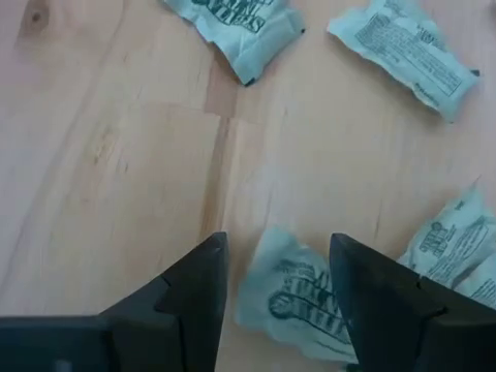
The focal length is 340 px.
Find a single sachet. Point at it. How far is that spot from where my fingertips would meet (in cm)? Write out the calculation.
Where the fingertips would meet: pixel (280, 247), depth ~ 11.0 cm
Single sachet: pixel (289, 300), depth ~ 10.7 cm
Forward = object depth - fingertip depth = 10.7 - 11.0 = -0.3 cm
Right of the fingertips ~ 0.3 cm
Down from the fingertips ~ 1.6 cm
Straight-line distance = sqrt(forward**2 + right**2 + down**2) = sqrt((-0.3)**2 + 0.3**2 + 1.6**2) = 1.7 cm
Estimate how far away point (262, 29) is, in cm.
11.5
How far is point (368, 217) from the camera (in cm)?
11.9
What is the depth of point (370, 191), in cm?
12.0
